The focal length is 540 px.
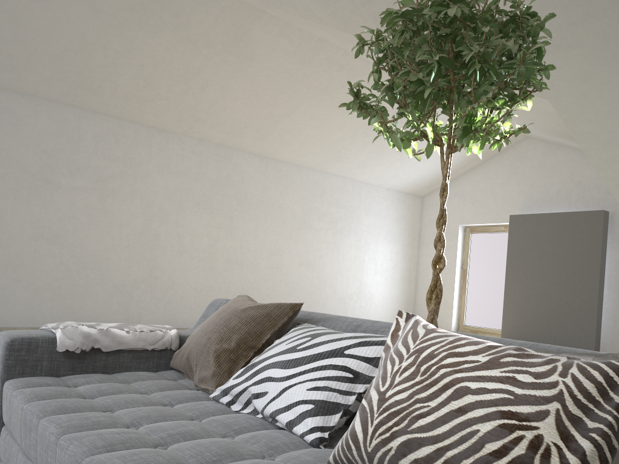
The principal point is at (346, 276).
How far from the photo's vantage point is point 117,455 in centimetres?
108

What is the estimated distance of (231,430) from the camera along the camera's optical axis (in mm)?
1350

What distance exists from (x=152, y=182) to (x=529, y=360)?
287 inches

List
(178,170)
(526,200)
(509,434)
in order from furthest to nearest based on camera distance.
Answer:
(526,200) > (178,170) > (509,434)

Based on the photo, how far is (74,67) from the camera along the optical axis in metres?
6.10

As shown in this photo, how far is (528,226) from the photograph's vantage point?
29.7 feet

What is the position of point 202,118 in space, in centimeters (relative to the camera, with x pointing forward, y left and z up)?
(740, 199, 218)

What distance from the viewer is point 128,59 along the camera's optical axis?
6123 millimetres

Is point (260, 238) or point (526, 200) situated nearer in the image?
point (260, 238)

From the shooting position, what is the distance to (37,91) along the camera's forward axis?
6.35 m

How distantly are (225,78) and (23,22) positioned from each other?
85.6 inches

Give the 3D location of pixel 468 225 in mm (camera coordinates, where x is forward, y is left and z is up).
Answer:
(10393, -2354, 997)

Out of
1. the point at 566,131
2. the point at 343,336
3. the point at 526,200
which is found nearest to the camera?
the point at 343,336

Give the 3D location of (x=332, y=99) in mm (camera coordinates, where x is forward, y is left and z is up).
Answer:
(7497, 202, 2476)

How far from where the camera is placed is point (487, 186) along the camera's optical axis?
1008 cm

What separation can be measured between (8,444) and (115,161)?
20.2ft

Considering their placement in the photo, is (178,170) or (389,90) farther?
(178,170)

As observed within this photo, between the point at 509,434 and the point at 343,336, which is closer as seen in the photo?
the point at 509,434

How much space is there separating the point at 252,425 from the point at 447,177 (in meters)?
1.19

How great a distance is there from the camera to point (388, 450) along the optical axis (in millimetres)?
960

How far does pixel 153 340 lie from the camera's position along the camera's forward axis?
6.76ft

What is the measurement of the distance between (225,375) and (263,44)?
550 centimetres

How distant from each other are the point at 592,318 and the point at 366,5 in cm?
572
